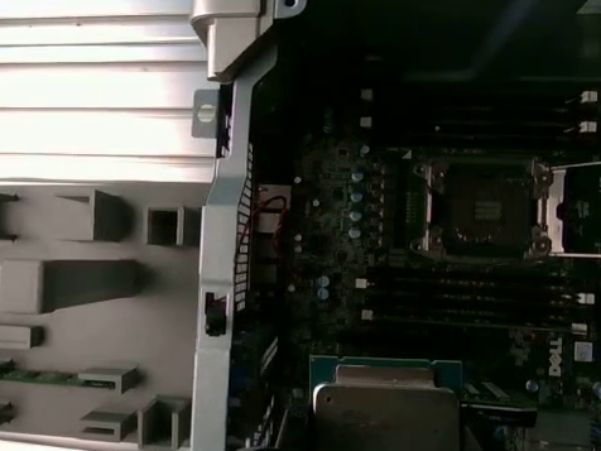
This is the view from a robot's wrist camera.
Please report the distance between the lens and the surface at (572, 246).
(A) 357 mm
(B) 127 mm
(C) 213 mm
A
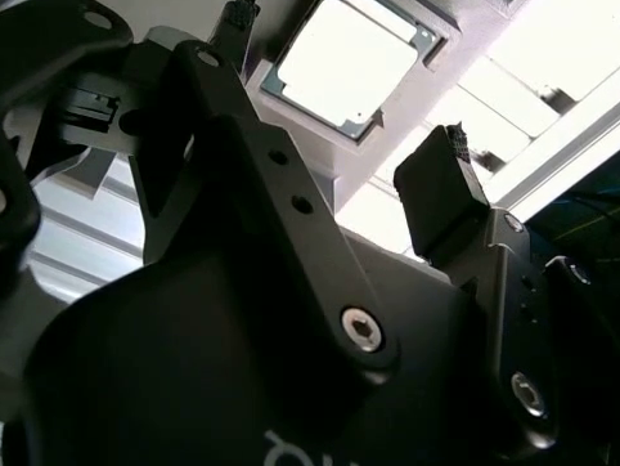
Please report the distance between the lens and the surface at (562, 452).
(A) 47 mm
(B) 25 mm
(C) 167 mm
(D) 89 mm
D
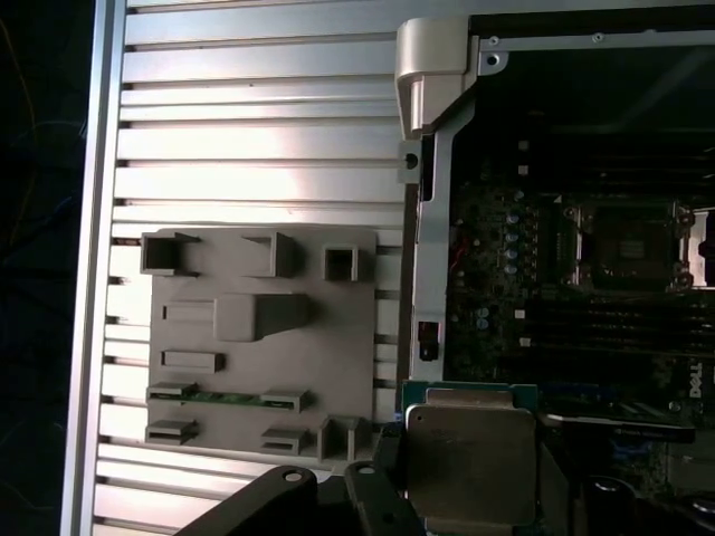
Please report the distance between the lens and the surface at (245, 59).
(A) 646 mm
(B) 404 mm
B
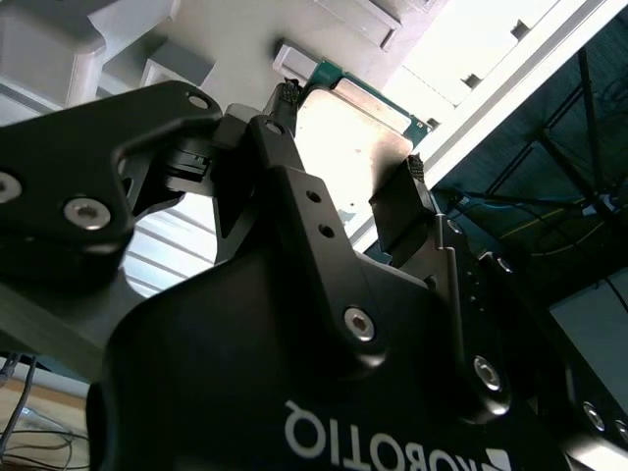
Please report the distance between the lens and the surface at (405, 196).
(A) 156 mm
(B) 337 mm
A
